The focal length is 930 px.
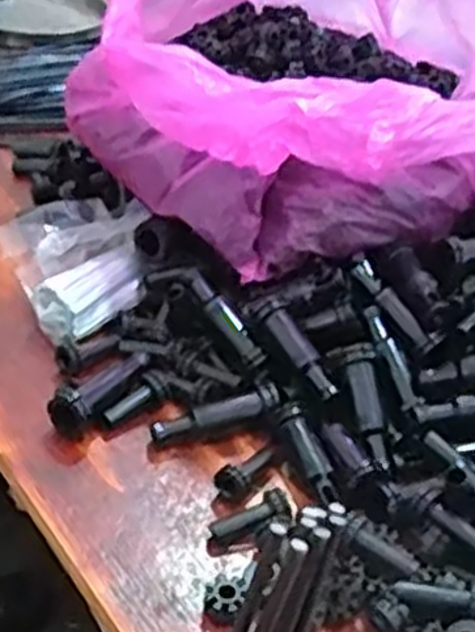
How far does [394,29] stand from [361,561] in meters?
0.385

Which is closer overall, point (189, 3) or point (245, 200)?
point (245, 200)

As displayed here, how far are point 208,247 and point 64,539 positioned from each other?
205mm

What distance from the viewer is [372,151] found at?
1.586 ft

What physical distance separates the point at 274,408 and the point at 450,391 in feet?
0.292

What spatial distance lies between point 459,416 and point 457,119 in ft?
0.538

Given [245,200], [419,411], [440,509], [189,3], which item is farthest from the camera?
[189,3]

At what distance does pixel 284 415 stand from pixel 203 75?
186 millimetres

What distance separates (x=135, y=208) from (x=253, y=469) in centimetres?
19.3

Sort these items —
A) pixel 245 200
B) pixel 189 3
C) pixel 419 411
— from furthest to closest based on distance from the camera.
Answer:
pixel 189 3, pixel 245 200, pixel 419 411

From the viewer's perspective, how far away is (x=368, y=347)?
479 millimetres

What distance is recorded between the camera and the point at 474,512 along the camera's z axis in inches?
16.29

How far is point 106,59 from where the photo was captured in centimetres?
54.1

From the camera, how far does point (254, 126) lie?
0.462 meters

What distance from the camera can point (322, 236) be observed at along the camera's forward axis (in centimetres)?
53.0

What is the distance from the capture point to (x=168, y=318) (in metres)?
0.531

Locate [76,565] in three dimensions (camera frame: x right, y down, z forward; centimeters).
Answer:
(-7.1, 11.1, 40.2)

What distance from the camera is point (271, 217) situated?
0.532 meters

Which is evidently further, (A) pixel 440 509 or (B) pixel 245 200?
(B) pixel 245 200

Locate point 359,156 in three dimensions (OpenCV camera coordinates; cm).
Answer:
(6.1, -8.0, 48.5)

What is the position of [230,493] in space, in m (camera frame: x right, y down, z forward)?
(-0.003, 0.086, 0.444)

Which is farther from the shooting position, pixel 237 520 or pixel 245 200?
pixel 245 200

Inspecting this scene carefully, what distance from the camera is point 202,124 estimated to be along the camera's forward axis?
0.494 metres
